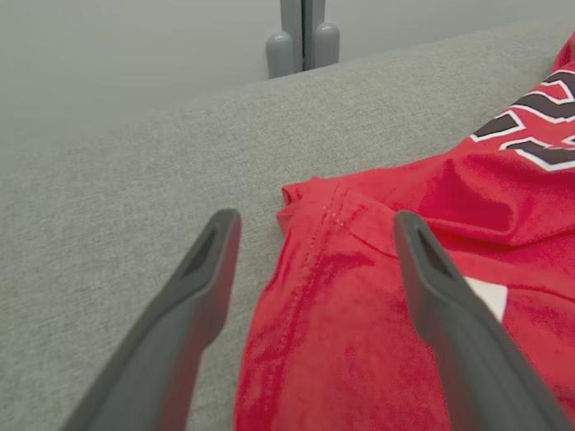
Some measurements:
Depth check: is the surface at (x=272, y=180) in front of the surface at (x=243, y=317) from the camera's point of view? no
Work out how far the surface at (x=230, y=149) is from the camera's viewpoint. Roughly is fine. about 24 centimetres
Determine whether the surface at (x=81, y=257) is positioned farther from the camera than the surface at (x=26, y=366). yes
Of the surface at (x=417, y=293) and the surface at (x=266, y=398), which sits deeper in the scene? the surface at (x=266, y=398)
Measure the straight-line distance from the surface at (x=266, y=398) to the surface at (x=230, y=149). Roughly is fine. about 15 centimetres
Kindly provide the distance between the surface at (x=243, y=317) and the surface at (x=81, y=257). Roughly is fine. about 9 centimetres
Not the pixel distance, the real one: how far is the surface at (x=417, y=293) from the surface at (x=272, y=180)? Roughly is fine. about 15 centimetres
